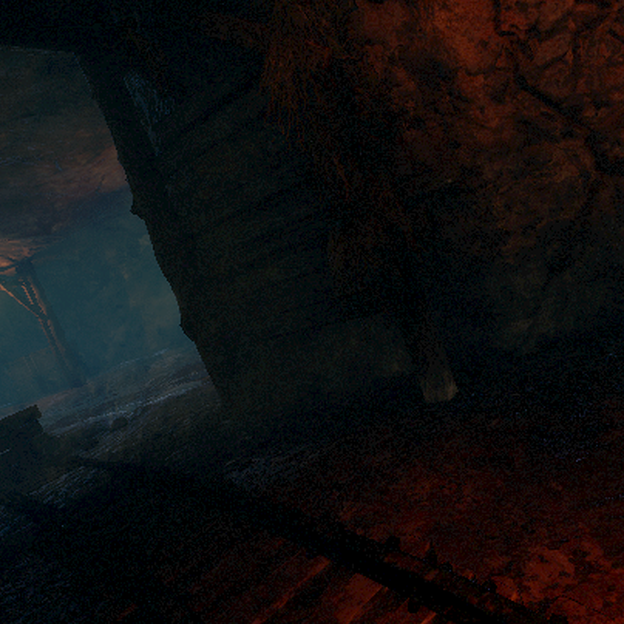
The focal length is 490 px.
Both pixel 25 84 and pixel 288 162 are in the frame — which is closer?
pixel 288 162

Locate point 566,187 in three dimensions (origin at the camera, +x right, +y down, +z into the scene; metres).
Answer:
(2.00, -0.97, 3.76)

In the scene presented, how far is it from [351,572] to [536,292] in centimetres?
289

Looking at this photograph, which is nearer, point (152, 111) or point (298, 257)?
point (298, 257)

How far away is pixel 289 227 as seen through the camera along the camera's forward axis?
526 cm

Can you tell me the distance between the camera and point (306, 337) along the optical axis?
5477 mm

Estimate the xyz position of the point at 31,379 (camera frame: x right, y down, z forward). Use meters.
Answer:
(-11.19, 2.76, 20.89)

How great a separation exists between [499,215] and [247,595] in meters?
3.26

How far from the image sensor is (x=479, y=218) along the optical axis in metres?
4.07

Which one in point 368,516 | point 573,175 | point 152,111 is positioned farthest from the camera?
point 152,111

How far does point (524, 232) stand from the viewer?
3.98 m

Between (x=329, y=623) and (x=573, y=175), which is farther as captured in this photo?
(x=573, y=175)

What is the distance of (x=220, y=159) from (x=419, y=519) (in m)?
4.24

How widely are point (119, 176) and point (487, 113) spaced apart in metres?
11.4

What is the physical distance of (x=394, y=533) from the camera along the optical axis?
2.44 meters

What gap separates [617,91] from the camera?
327cm

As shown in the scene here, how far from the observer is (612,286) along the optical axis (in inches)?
151

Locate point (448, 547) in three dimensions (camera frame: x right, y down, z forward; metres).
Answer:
(0.65, 1.11, 2.24)

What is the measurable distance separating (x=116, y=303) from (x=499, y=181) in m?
22.5

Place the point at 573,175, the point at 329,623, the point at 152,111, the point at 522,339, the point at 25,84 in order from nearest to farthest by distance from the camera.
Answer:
the point at 329,623
the point at 573,175
the point at 522,339
the point at 152,111
the point at 25,84

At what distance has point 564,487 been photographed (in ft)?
7.88

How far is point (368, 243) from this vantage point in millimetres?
3907

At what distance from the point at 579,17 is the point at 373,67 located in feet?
4.61
